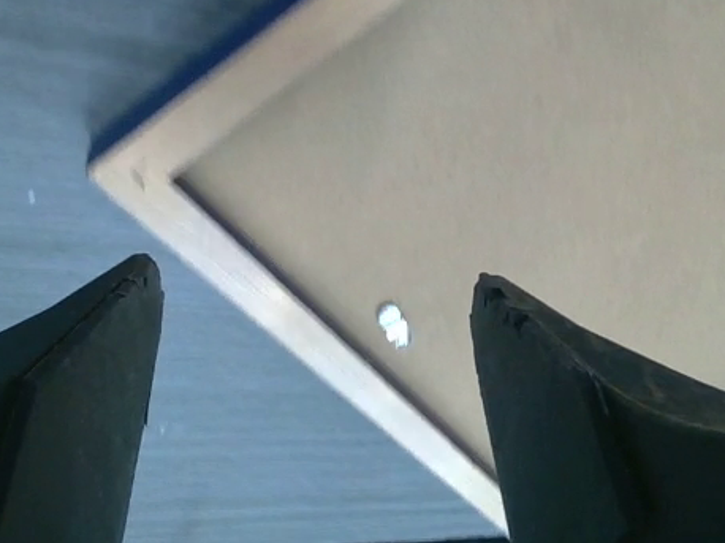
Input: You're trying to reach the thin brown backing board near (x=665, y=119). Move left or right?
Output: right
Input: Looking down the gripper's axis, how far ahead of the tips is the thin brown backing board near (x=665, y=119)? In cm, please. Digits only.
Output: 9.3
